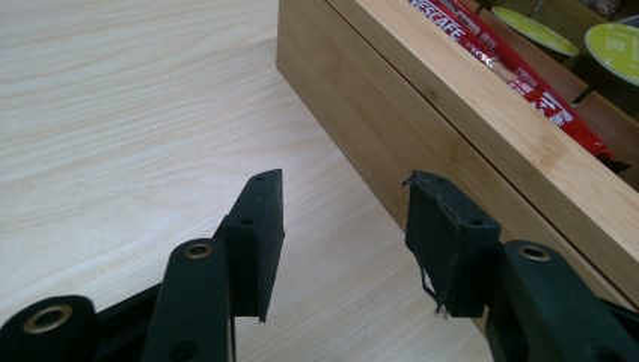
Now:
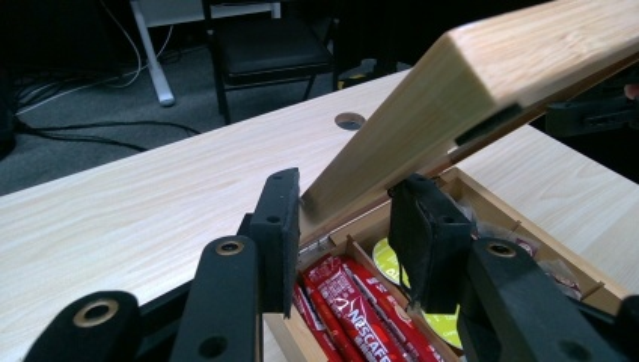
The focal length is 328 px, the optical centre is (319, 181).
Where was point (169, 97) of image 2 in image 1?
out of view
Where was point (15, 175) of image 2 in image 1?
out of view
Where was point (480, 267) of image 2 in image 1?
on the gripper
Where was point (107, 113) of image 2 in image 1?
out of view
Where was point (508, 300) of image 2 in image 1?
on the gripper
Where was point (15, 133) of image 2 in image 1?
out of view
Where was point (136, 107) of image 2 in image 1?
out of view
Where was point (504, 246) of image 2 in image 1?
on the gripper
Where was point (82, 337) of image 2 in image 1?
on the gripper
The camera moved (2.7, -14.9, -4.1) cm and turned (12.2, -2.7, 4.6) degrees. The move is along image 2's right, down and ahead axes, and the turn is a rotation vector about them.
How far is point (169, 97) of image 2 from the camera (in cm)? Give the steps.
Same point in image 1: out of view, so can't triangulate
Depth by eye ≈ 165.1 cm
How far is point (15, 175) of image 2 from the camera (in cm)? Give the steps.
Same point in image 1: out of view, so can't triangulate
Depth by eye ≈ 125.8 cm
